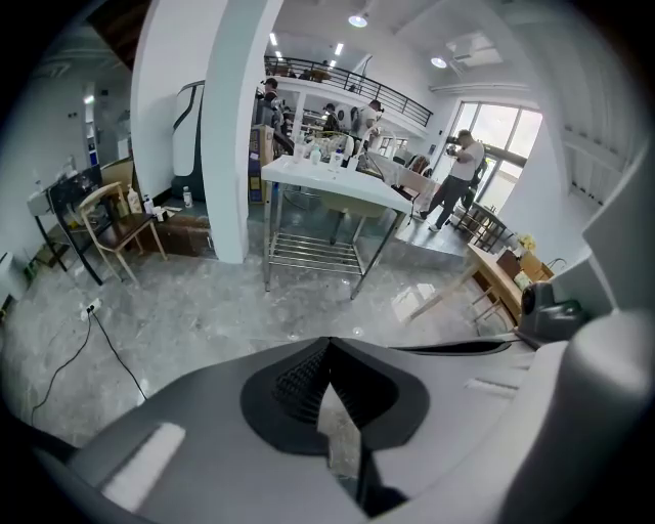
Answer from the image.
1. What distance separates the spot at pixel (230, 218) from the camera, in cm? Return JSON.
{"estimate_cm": 92.3}
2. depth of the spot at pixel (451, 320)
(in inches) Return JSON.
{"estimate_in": 52.0}
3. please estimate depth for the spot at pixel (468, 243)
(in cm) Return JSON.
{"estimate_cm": 254.1}
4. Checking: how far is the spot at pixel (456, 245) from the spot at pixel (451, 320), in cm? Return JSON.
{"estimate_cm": 146.6}
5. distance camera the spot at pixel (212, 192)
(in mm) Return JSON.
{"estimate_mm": 788}
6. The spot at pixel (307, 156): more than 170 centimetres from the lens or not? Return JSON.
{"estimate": false}
